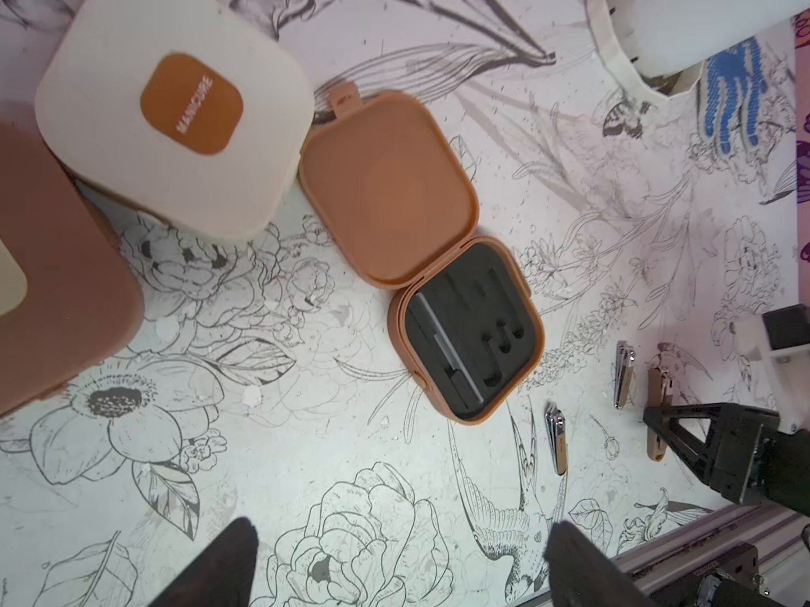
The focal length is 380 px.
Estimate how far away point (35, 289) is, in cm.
16.5
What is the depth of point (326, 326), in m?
0.25
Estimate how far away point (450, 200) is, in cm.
27.9
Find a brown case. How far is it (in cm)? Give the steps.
Location: (387, 188)
Endpoints: (332, 91), (508, 395)
Size in pixels = sqrt((508 - 332)^2 + (395 - 91)^2) = 351 px
Physical size ≈ 23.0 cm
Depth = focal length * physical size / size in pixels = 380 * 23.0 / 351 = 24.9 cm
